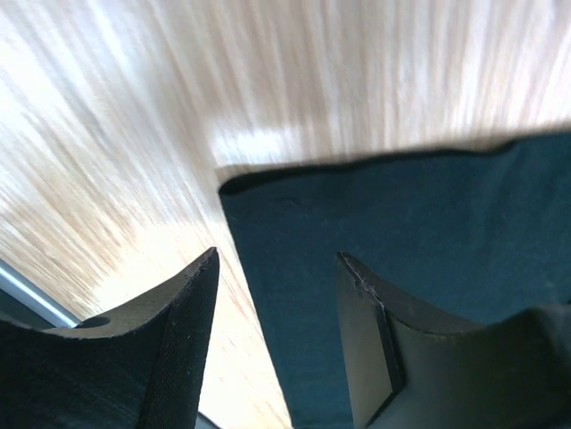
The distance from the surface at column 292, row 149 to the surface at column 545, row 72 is ten centimetres.
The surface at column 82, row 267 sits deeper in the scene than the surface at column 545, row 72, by four centimetres.
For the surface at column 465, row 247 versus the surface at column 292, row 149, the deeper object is the surface at column 465, row 247.
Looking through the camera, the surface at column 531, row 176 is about seventeen centimetres away.
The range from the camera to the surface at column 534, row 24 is twelve centimetres.
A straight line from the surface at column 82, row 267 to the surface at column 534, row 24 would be twenty-two centimetres long.
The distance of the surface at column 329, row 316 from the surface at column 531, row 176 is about fourteen centimetres.
